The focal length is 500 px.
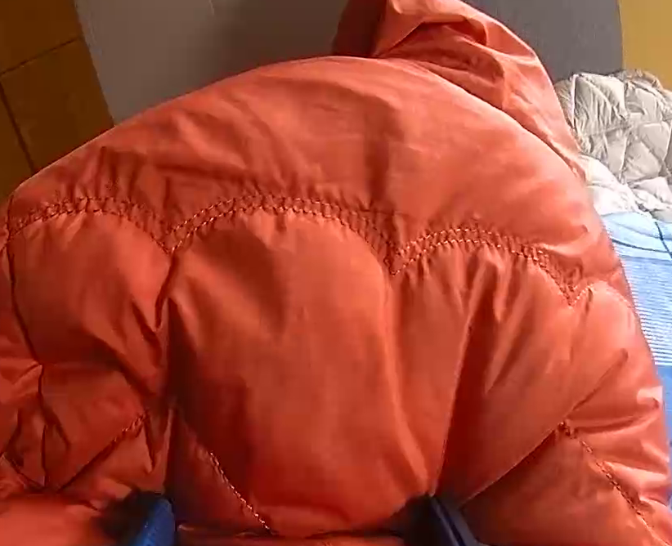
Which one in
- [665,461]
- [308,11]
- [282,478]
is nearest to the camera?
[282,478]

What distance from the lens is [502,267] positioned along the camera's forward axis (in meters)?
0.110

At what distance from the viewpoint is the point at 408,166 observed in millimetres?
112

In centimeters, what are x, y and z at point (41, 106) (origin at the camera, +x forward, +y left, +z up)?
(113.3, 75.3, 48.5)

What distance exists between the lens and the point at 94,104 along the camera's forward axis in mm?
1342

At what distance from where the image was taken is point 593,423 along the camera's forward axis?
11.1 centimetres

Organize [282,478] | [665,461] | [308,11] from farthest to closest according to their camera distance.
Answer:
[308,11], [665,461], [282,478]

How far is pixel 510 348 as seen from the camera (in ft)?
0.346

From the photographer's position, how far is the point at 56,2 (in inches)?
44.84

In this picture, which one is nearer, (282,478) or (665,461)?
(282,478)

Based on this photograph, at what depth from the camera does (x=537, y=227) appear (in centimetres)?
12.0

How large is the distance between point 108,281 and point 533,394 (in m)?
0.093

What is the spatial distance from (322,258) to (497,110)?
0.074 meters

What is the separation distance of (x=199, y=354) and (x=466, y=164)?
0.246ft

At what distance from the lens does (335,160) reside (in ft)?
0.357

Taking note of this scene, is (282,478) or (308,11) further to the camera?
(308,11)

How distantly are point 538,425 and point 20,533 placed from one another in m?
0.121

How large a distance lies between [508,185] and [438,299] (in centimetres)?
3.9

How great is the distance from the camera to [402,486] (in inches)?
3.78

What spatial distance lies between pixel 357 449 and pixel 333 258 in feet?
0.123

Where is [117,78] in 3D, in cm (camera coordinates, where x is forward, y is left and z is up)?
(129.5, 60.4, 59.2)

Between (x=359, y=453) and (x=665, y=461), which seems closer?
(x=359, y=453)

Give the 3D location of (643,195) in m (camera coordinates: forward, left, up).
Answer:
(0.619, -0.433, 0.131)
